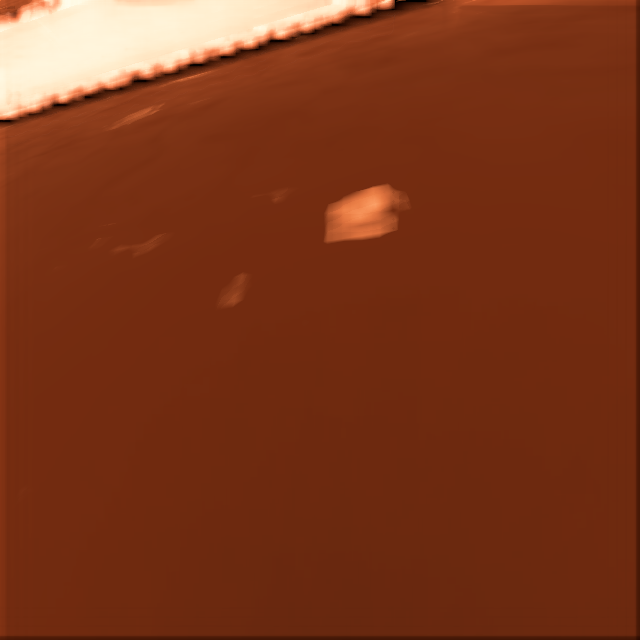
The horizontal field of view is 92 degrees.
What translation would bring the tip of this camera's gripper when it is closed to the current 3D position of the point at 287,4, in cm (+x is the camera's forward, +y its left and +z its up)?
(8.8, 2.5, 19.6)

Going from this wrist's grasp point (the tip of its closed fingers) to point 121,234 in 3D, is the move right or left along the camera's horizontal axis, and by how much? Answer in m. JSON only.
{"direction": "left", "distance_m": 0.050}

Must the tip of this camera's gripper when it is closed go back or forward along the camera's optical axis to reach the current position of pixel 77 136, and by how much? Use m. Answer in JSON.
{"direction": "forward", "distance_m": 0.024}

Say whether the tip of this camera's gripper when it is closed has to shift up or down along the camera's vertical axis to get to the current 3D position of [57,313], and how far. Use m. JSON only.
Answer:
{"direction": "down", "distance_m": 0.024}

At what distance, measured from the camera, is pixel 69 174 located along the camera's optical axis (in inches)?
4.52

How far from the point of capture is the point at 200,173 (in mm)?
88

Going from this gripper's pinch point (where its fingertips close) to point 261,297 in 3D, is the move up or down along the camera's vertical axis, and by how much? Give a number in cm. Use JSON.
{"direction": "down", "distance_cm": 2.2}

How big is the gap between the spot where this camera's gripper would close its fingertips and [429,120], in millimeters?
62

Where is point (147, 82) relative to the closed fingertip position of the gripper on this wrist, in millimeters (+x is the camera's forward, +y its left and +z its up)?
(82, 120, 137)

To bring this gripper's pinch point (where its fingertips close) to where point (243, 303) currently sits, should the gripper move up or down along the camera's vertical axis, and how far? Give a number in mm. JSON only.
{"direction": "down", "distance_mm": 23}

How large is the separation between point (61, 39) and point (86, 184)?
0.805 ft

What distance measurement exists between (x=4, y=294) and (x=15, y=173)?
0.106 m

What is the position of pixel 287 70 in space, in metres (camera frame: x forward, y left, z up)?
(0.145, 0.015, 0.117)

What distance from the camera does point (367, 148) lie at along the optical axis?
7.5 cm

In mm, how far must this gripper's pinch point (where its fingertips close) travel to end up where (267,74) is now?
99

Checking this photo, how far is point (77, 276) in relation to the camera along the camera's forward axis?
0.218ft

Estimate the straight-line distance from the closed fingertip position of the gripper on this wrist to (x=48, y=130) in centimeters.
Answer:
18.7

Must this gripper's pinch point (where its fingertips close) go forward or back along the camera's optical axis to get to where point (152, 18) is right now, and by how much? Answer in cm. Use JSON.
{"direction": "forward", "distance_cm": 9.6}

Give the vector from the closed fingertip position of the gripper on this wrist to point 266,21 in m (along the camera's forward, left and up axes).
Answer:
(0.095, 0.041, 0.191)

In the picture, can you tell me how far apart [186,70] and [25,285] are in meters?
0.214
